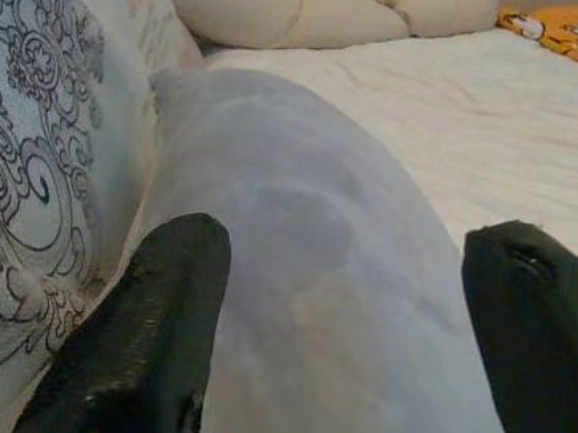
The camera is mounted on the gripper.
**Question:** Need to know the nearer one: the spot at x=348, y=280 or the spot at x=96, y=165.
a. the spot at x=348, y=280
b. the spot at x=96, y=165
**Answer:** a

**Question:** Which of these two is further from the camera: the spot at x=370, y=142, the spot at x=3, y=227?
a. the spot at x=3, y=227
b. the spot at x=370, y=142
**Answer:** b

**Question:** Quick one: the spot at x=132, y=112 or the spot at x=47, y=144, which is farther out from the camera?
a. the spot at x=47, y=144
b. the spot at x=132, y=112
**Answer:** b

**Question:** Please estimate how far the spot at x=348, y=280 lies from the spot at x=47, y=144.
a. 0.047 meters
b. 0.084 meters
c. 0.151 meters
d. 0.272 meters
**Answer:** c

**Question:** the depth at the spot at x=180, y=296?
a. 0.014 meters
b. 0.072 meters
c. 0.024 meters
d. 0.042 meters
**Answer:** b

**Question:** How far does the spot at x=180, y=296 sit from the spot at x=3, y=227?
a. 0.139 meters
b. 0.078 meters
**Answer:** a

